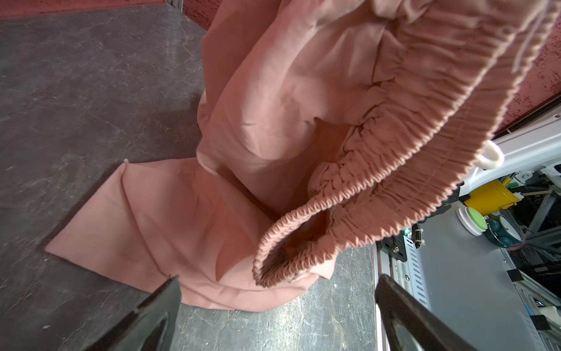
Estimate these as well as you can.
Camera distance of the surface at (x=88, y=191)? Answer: Close to 23.0 centimetres.
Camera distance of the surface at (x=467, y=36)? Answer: Close to 6.6 centimetres.
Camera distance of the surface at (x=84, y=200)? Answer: Close to 22.4 centimetres.
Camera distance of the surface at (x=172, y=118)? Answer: Close to 34.4 centimetres.
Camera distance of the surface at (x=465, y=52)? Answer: Close to 6.7 centimetres.
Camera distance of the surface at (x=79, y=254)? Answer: Close to 19.8 centimetres.
